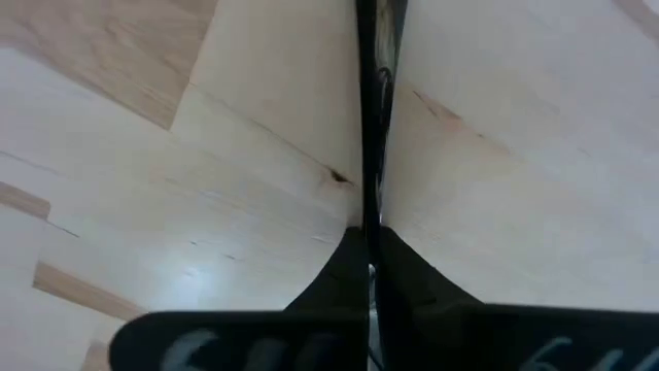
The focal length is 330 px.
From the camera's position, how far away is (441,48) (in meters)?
0.081

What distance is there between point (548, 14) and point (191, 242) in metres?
0.118

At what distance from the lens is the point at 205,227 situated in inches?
4.18

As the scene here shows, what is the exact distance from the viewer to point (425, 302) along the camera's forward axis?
6.1 cm

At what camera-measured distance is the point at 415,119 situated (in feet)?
0.292

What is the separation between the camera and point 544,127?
9.0 centimetres

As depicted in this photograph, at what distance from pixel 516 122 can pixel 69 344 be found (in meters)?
0.183

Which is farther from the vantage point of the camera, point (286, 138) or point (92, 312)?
point (92, 312)

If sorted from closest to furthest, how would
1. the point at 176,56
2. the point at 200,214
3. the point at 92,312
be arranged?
the point at 176,56
the point at 200,214
the point at 92,312

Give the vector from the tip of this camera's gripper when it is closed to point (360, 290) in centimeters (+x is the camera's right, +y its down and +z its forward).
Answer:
(-0.5, 0.2, -4.2)

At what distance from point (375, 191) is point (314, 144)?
2.3cm

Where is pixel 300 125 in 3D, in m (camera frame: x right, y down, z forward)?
(-0.009, -0.017, 0.090)

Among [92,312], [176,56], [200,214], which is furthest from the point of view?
[92,312]

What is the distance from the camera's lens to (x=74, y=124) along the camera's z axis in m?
0.090

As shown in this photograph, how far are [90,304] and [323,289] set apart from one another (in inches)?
4.27

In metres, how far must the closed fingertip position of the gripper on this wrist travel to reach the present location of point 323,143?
0.037

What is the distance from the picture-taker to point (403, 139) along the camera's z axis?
9.2 centimetres

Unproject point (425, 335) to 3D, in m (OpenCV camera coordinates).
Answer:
(0.015, 0.024, 0.053)

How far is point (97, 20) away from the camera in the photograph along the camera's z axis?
7.7 centimetres

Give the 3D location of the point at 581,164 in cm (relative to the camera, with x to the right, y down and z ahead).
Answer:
(7.1, -0.7, 9.5)

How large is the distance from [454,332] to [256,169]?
70 mm

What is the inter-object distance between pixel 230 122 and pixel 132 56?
2.7cm

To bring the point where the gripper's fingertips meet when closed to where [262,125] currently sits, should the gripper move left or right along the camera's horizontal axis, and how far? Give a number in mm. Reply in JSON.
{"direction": "left", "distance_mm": 30}

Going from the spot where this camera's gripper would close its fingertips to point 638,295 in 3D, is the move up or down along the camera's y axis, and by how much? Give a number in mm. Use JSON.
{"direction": "down", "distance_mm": 21}

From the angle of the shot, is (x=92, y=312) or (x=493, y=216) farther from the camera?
(x=92, y=312)

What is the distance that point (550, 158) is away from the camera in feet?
0.310

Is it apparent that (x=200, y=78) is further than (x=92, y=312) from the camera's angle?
No
